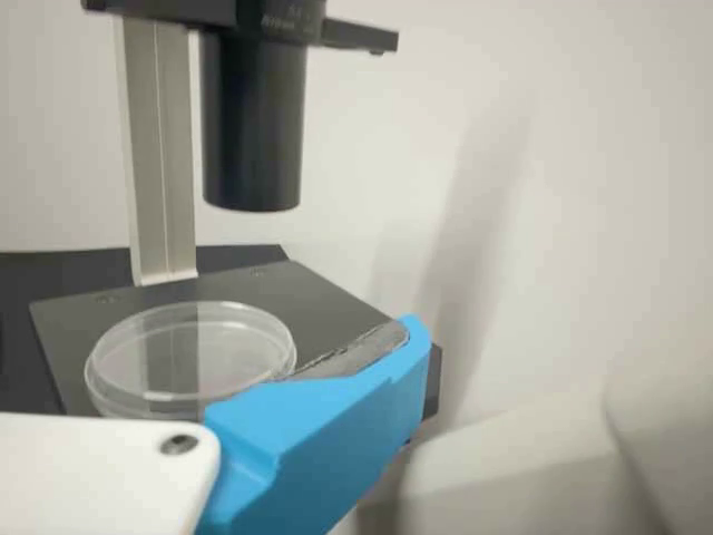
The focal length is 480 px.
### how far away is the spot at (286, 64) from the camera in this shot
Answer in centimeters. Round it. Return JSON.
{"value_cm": 19}

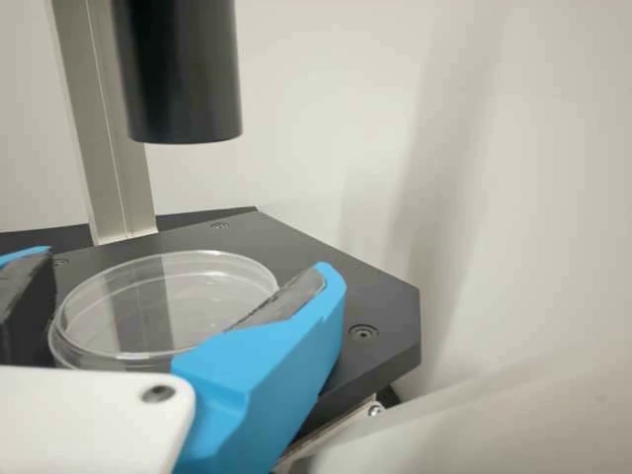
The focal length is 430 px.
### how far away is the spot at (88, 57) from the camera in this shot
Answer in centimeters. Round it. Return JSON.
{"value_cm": 26}

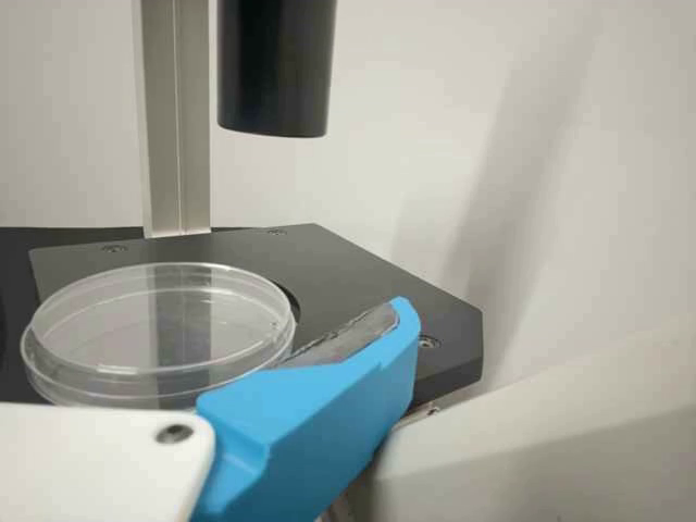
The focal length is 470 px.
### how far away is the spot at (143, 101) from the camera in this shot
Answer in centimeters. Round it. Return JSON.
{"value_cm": 28}

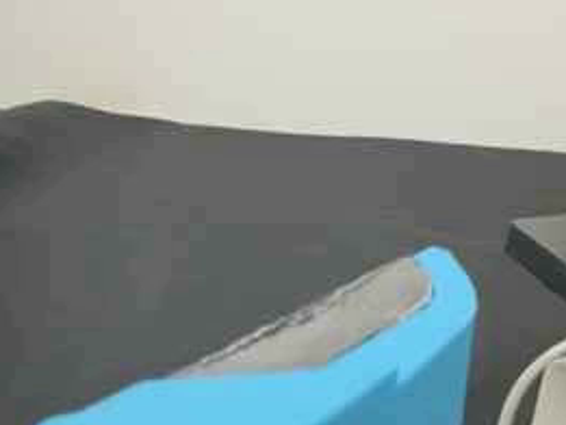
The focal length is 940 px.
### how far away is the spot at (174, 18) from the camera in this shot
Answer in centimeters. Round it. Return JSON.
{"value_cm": 89}

